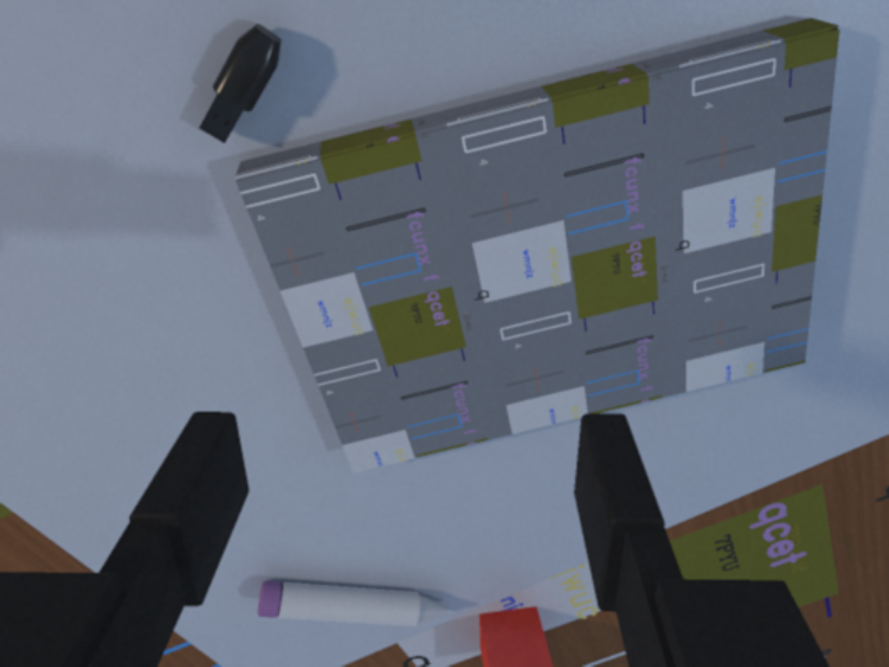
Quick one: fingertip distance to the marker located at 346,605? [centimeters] about 21.6 centimeters
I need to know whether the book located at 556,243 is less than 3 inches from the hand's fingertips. no
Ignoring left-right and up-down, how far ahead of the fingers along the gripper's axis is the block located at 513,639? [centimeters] about 12.9 centimeters
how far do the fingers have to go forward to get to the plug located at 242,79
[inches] about 3.7 inches
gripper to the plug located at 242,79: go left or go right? left
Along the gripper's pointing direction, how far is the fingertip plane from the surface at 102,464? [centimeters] about 10.9 centimeters
